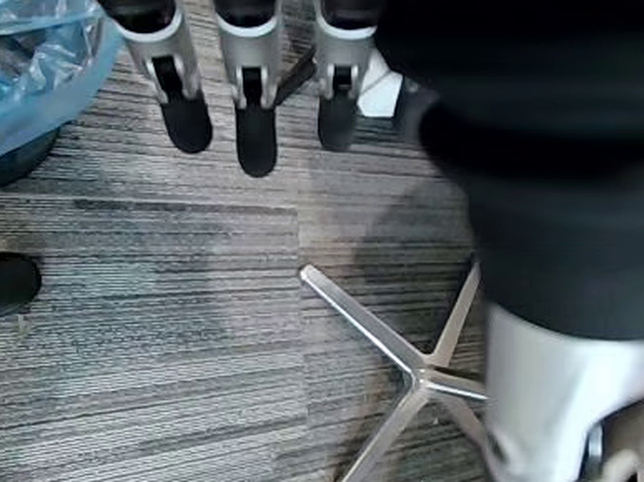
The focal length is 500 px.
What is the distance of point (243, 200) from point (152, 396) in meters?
0.258

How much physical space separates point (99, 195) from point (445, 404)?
540 millimetres

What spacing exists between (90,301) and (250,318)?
18.6 centimetres

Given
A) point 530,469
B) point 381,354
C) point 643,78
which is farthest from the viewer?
point 381,354

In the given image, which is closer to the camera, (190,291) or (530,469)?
(530,469)

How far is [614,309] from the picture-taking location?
2.40 inches

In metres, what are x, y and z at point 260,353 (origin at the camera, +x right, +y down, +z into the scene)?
(-0.077, 0.142, 0.631)

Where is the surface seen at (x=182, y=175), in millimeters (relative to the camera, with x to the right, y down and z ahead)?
(-167, -79, 602)

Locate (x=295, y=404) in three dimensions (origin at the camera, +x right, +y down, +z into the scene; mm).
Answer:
(-34, 213, 649)

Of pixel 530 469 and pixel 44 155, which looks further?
pixel 44 155

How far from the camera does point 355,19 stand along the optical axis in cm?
12.9

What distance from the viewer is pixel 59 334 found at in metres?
0.523

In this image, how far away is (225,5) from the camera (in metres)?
0.115

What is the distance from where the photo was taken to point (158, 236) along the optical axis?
1.912 feet

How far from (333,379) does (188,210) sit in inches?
11.65

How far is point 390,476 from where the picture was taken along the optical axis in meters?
0.706

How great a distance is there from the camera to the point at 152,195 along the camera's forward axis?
0.583 m

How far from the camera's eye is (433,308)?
0.776 metres

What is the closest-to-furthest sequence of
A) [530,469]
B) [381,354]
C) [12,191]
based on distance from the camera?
[530,469]
[12,191]
[381,354]

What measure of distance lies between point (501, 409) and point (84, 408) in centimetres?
55.0

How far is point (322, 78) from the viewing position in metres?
0.159

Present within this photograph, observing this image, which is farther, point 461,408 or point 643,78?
point 461,408

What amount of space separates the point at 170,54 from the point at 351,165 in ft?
1.971
